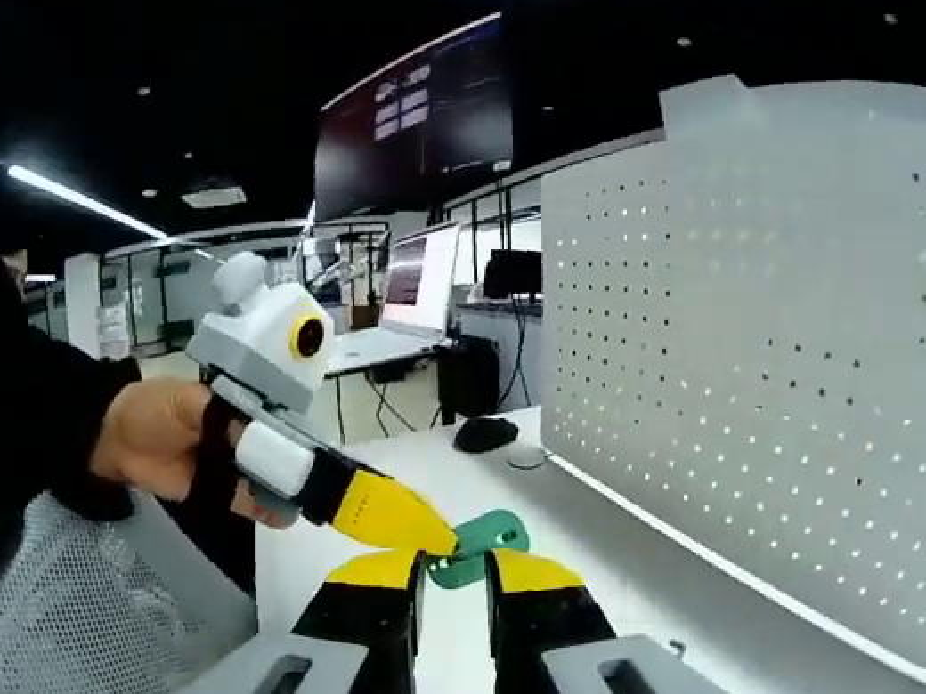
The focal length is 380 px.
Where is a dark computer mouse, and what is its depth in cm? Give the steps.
Position in the image: (485, 435)
Edges: (456, 435), (517, 435)
Size in the image = 517 - 456 = 61 px
Real size: about 9.1 cm
Depth = focal length * real size / size in the image = 380 * 9.1 / 61 = 56.7 cm
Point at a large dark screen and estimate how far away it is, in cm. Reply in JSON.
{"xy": [410, 114], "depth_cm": 63.0}
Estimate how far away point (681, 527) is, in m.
0.288
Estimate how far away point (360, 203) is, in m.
0.776
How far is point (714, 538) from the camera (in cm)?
25.0
